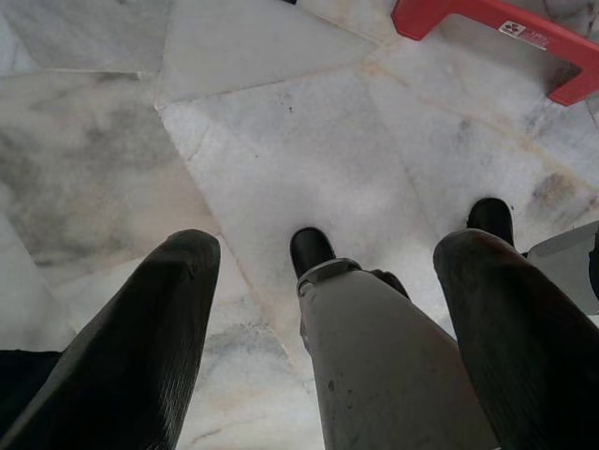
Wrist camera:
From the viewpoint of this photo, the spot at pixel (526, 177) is 24.7 in away.
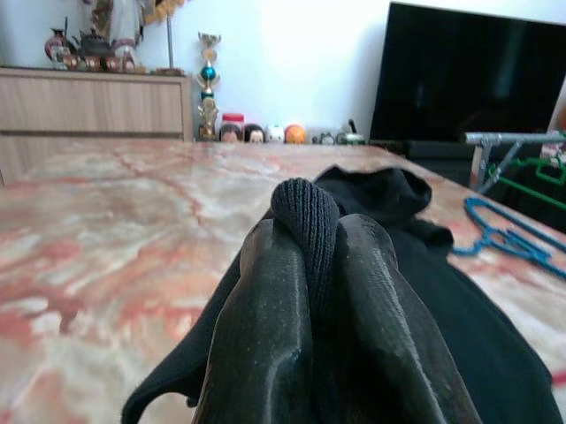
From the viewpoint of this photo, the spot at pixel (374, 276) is 2.5 in away.
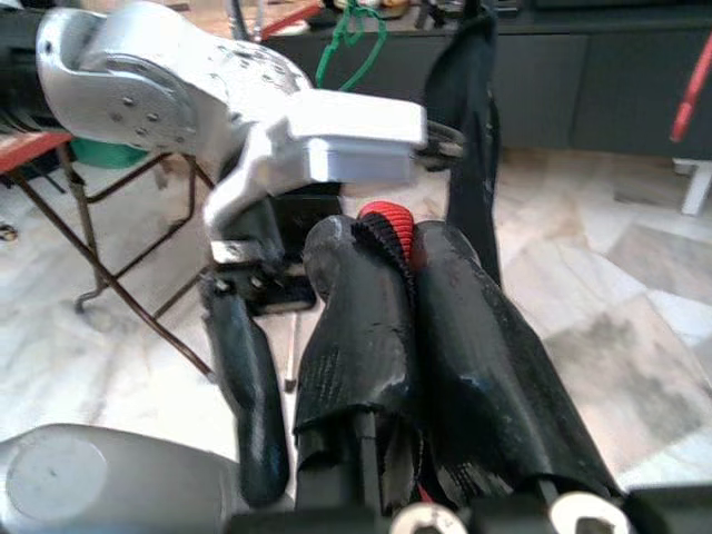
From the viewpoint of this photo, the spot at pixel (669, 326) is 41.5 in away.
